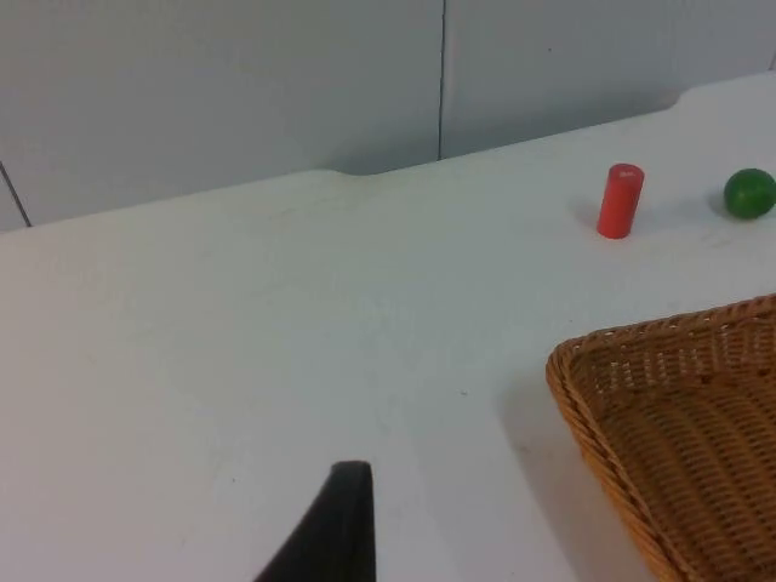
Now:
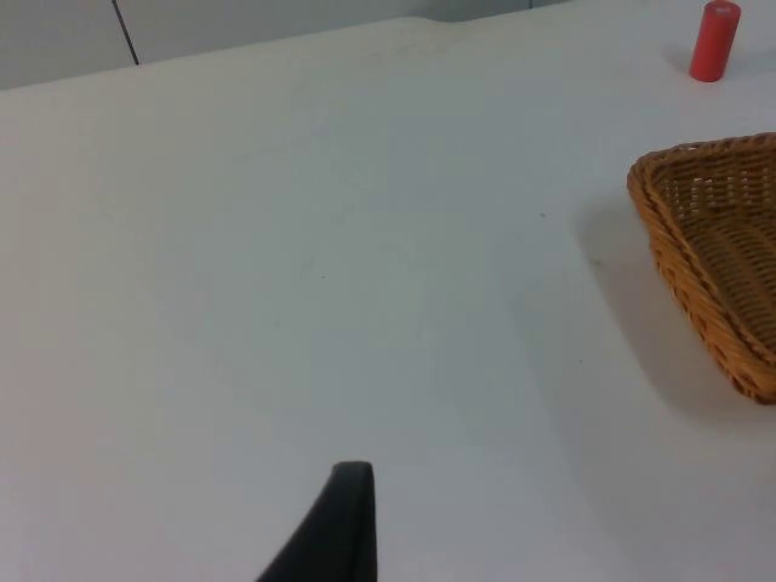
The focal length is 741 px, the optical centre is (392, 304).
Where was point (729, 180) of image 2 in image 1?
[646, 362]
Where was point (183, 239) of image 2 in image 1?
[76, 441]
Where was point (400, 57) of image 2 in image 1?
[311, 215]
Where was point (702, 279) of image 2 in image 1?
[630, 493]
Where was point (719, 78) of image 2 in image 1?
[626, 234]
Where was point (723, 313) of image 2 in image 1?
[655, 535]
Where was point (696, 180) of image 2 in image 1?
[613, 364]
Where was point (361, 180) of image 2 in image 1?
[274, 359]
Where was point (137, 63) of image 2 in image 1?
[28, 225]
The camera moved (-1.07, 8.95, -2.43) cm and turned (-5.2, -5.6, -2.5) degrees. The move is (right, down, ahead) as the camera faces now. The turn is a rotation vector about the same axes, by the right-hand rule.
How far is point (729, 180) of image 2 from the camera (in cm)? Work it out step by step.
Same point in image 1: (646, 362)
Lens distortion: small
Corrected for the turn = (646, 362) rotated by (5.2, 5.6, 2.5) degrees = (727, 309)
Disparity in y = 309 - 180 = 129 px
Pixels from centre = 309 - 304 = 5 px
Depth = (focal length * move down - pixels from centre * move ahead) / disparity = (741 * 8.95 - 5 * (-2.43)) / 129 = (6631.95 - (-12.15)) / 129 = 6644.1 / 129 = 51.5 cm
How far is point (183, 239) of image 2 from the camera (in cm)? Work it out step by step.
Same point in image 1: (76, 441)
Lens distortion: small
Corrected for the turn = (76, 441) rotated by (5.2, 5.6, 2.5) degrees = (158, 357)
Disparity in y = 357 - 239 = 118 px
Pixels from centre = 357 - 304 = 53 px
Depth = (focal length * move down - pixels from centre * move ahead) / disparity = (741 * 8.95 - 53 * (-2.43)) / 118 = (6631.95 - (-128.79)) / 118 = 6760.74 / 118 = 57.3 cm
